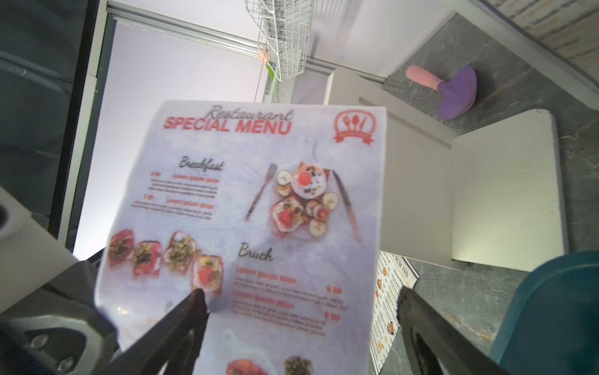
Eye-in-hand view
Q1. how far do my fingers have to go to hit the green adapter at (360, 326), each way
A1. No green adapter in view.

Q2. Gripper aimed at the held SPECIAL MENU sheet at (246, 201), within 2 centimetres?
A2. No.

